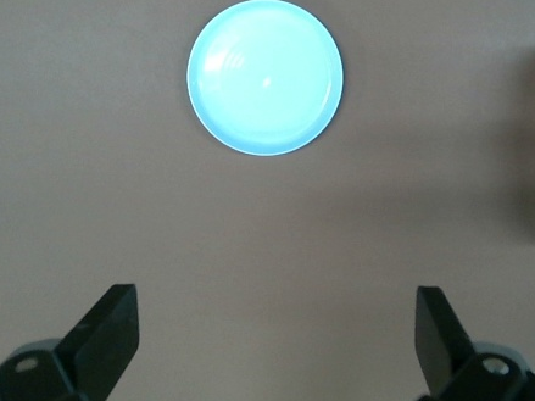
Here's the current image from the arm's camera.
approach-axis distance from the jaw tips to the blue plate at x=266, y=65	0.422m
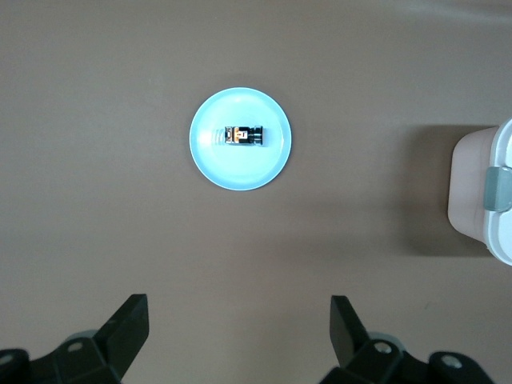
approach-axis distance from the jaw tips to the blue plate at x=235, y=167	0.428m
